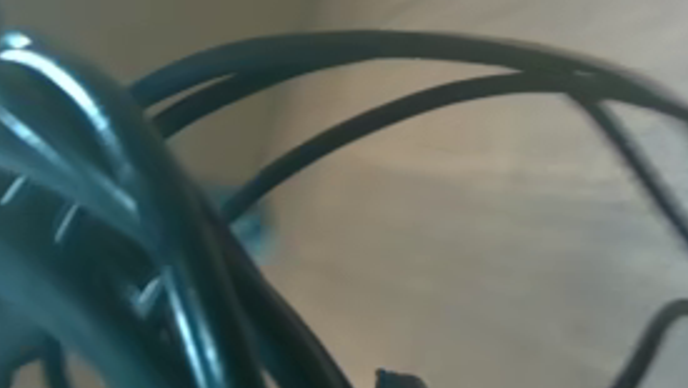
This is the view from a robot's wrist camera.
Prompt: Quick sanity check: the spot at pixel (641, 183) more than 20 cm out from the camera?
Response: yes

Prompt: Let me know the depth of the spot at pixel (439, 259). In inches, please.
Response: 18.7 in

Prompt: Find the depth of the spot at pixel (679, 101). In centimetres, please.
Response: 31.1 cm

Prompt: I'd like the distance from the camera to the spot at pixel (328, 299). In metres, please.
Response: 0.644 m

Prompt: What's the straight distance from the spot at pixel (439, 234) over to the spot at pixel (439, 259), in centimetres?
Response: 1.7 cm

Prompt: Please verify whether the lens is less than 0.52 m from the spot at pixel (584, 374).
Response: yes

